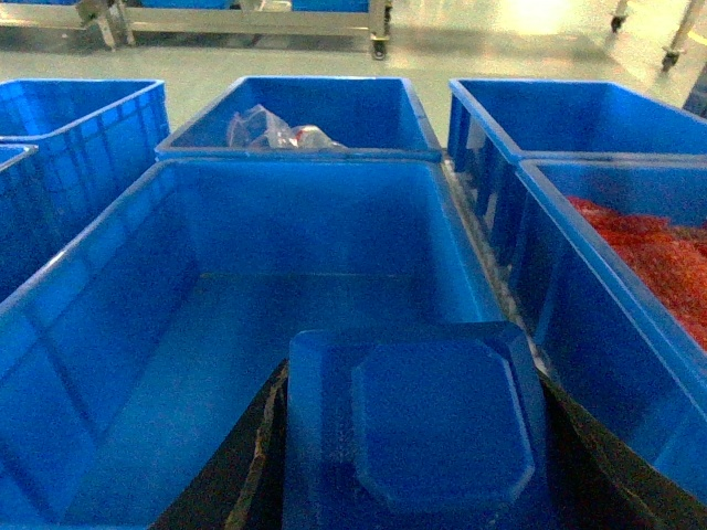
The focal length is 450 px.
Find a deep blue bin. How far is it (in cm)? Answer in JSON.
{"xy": [415, 425], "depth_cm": 7.1}
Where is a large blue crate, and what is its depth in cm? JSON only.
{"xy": [96, 131], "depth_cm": 68.9}
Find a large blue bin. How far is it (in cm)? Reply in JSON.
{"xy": [146, 361], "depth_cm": 45.3}
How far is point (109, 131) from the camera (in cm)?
72.5
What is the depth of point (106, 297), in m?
0.382
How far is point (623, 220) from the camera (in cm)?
50.3
